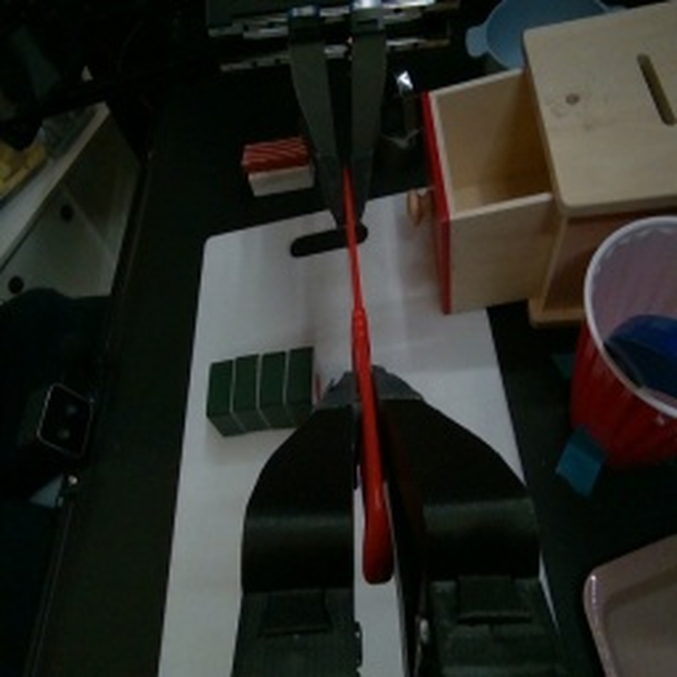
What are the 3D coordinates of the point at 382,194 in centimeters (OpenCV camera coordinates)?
(4.3, -11.4, 43.3)

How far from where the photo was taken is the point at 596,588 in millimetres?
256

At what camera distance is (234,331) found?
0.393 metres

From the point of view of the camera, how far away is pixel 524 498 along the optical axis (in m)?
0.073

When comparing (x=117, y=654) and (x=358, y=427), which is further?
(x=117, y=654)

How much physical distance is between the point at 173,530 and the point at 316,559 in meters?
0.297

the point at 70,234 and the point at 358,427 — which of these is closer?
the point at 358,427

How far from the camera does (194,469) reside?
34.3cm

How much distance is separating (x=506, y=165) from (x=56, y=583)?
0.468 meters

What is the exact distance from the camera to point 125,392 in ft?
1.263

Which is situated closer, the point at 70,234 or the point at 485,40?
the point at 485,40

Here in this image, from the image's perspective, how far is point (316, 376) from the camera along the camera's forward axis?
1.110ft

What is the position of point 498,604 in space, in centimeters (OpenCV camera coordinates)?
(2.6, 3.3, 6.9)

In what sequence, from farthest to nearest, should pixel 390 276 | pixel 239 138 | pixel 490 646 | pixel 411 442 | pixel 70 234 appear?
1. pixel 70 234
2. pixel 239 138
3. pixel 390 276
4. pixel 411 442
5. pixel 490 646

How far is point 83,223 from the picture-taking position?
128.1 cm

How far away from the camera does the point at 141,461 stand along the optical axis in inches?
13.93

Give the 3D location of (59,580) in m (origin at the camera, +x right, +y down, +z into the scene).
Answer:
(-0.223, 0.143, 0.324)

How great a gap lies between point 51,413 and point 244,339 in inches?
6.56

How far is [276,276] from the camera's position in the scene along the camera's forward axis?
1.349 feet

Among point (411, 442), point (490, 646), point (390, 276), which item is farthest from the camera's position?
point (390, 276)

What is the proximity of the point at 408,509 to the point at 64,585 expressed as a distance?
1.151ft

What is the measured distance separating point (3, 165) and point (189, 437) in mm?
1122

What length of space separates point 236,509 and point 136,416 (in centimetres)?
12.4
